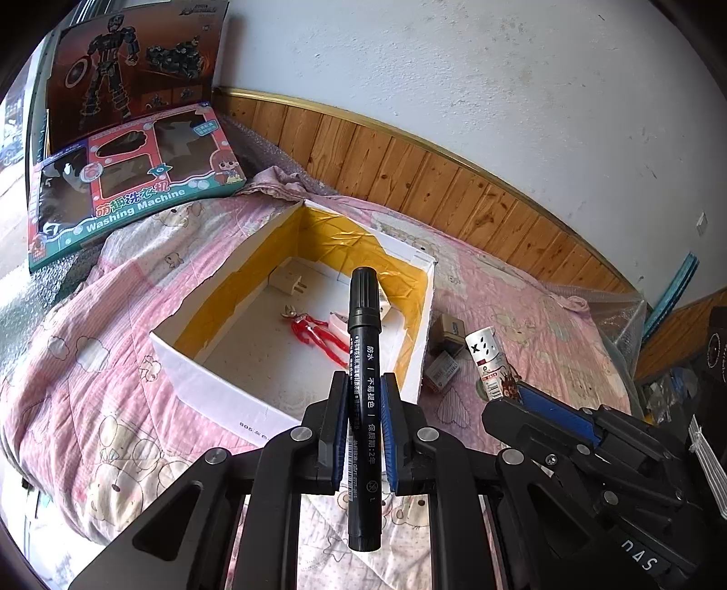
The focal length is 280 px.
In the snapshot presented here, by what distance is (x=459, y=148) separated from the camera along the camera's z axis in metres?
0.59

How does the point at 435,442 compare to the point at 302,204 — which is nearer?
the point at 435,442

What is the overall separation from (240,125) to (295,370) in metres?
0.65

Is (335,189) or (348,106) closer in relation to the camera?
(348,106)

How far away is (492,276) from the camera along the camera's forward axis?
0.72 metres

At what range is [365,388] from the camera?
0.11 m

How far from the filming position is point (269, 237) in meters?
0.35

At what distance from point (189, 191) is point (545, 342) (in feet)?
2.81

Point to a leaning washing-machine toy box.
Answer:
(132, 182)

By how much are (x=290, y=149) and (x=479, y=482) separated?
0.77 meters

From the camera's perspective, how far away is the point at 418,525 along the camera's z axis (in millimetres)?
244

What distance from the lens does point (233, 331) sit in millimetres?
344

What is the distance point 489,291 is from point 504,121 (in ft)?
1.45

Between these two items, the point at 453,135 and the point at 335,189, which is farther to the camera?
the point at 335,189

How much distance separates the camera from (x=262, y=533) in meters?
0.04

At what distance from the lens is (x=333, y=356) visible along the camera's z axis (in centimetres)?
36.9

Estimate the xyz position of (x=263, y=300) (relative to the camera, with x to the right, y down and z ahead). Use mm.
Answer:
(-147, -11, 396)

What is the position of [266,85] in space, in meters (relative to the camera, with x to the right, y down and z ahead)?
(-0.246, -0.568, 0.512)
